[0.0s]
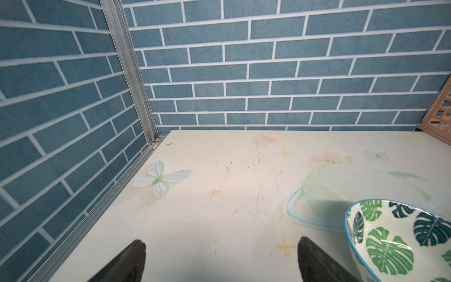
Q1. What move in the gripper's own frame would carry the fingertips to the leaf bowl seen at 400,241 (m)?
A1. 0.221 m to the right, 0.094 m down and 0.062 m forward

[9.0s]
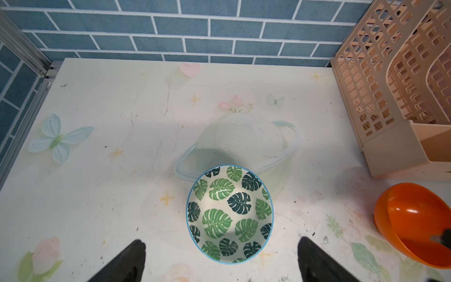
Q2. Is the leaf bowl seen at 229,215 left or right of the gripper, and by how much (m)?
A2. 0.013 m to the right

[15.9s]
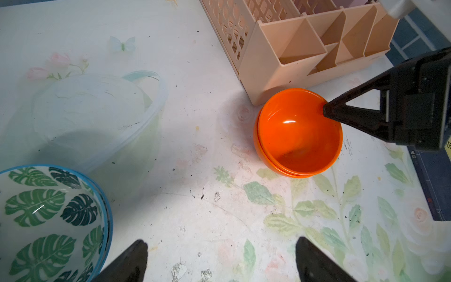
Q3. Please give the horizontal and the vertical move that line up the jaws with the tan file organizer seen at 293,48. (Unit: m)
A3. 0.110 m to the right and 0.106 m up

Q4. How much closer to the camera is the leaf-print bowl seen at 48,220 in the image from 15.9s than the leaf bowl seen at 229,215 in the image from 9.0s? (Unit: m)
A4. 0.090 m

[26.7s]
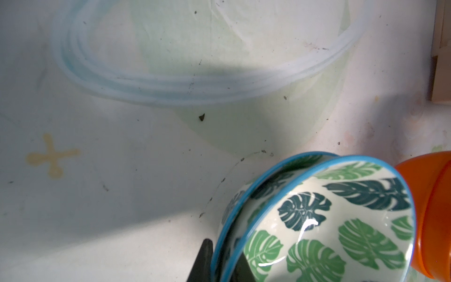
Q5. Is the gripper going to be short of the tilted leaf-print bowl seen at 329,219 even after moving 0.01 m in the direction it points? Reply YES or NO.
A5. YES

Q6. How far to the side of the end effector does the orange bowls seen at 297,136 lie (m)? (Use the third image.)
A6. 0.121 m to the right

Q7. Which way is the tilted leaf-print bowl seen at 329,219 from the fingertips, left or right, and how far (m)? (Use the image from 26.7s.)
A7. 0.082 m to the right

